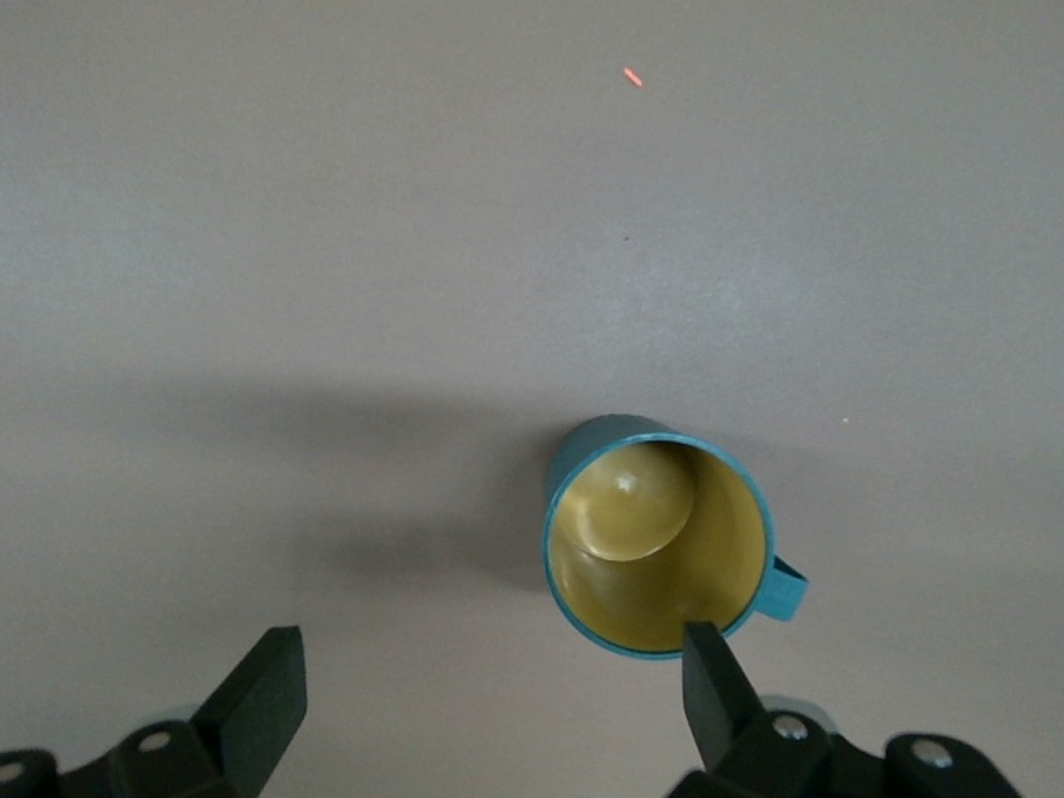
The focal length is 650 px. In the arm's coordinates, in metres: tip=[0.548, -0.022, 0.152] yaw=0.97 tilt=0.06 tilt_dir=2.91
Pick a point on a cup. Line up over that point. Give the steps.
Cup: at (659, 537)
Where the gripper would land: (517, 506)
Gap right in the picture: about 0.067 m
Gap up in the picture: about -0.015 m
Picture right, in the arm's axes = (cos(yaw), sin(yaw)) = (cos(0.97), sin(0.97)) = (0.565, 0.825)
Picture up, in the arm's axes = (-sin(yaw), cos(yaw)) = (-0.825, 0.565)
Move = gap right * picture right + gap up * picture up = 0.067 * (0.565, 0.825) + (-0.015) * (-0.825, 0.565) = (0.050, 0.047) m
Target = tip + move = (0.548, -0.022) + (0.050, 0.047) = (0.598, 0.025) m
Length of the move = sqrt(0.050^2 + 0.047^2) = 0.069 m
Lined up already (within 0.02 m)? 0.069 >= 0.02, so no
